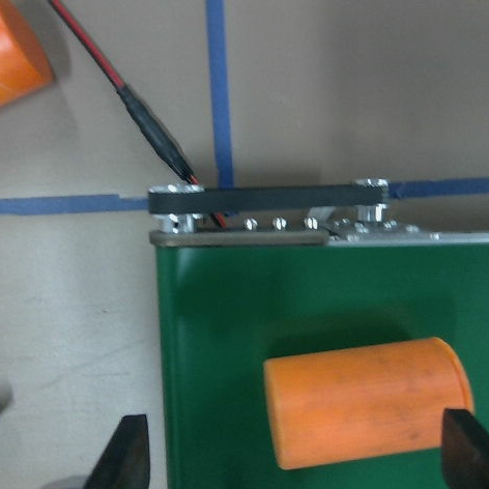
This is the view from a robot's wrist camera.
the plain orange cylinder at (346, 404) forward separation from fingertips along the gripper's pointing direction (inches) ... 1.8
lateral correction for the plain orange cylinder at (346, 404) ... right
